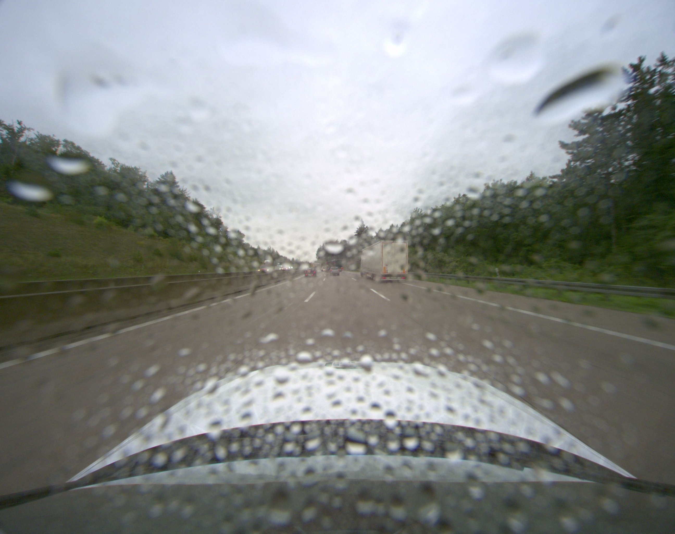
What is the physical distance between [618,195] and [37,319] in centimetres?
3655

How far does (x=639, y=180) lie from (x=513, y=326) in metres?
23.7

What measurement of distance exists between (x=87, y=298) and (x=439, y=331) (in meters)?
9.14

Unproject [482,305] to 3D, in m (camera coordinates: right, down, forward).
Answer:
(5.25, 1.50, 9.49)

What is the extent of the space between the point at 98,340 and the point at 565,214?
128ft

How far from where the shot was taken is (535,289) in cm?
1470

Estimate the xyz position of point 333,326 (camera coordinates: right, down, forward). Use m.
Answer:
(-0.23, 1.58, 6.69)

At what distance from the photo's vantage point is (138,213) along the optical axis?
77.8 m

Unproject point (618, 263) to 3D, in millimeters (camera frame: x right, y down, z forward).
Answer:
(15000, -98, 13694)

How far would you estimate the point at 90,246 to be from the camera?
36331mm

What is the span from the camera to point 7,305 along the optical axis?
5.16 metres

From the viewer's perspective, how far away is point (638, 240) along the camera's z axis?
41.2 ft

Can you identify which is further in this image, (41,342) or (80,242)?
(80,242)

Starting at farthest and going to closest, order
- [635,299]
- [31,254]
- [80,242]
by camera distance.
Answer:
[80,242] → [31,254] → [635,299]

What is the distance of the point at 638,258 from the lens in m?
12.7

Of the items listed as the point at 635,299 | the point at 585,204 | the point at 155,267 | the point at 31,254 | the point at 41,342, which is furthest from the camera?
the point at 155,267

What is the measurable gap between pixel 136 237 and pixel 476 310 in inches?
2444

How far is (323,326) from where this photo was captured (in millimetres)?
6590

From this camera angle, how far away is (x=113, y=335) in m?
6.11

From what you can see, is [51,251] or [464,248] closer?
[51,251]

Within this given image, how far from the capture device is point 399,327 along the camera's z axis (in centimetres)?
626

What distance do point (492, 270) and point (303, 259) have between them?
82.3ft

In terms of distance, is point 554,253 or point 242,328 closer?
point 242,328
